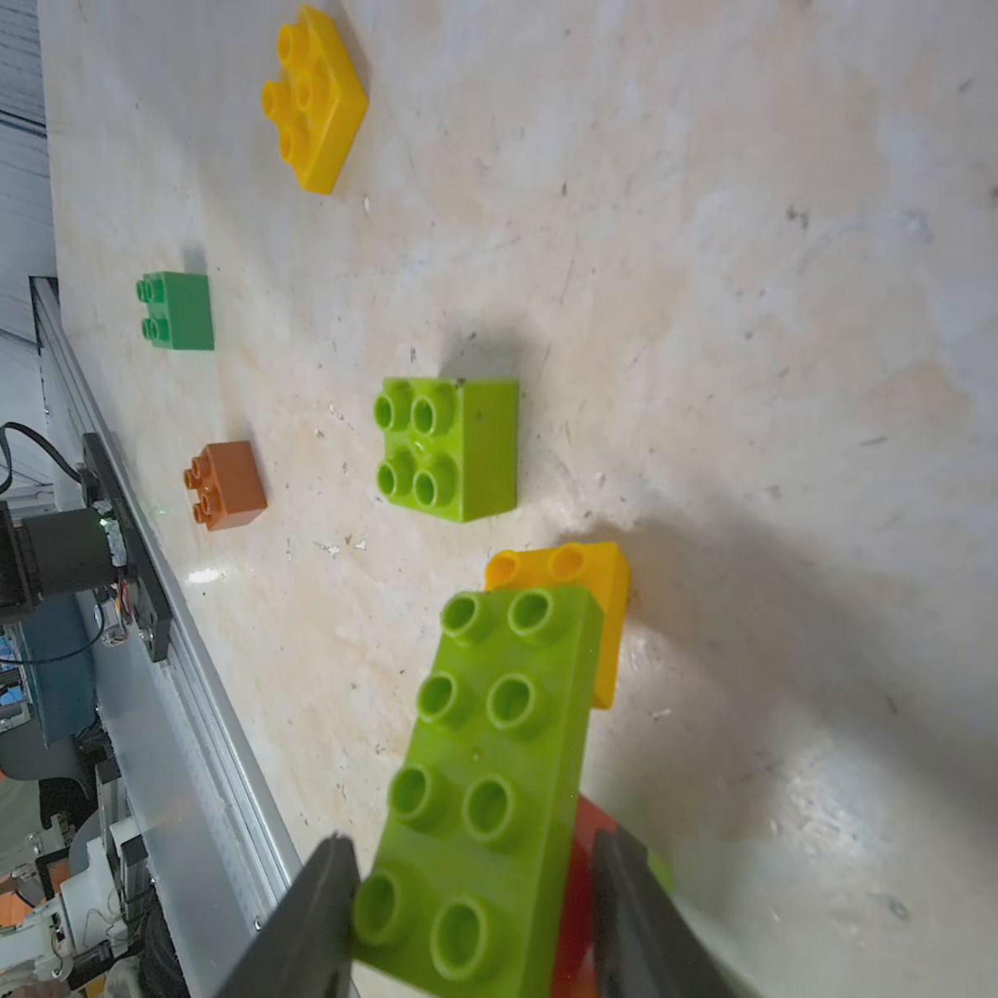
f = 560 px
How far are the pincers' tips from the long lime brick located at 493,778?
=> 1.7 cm
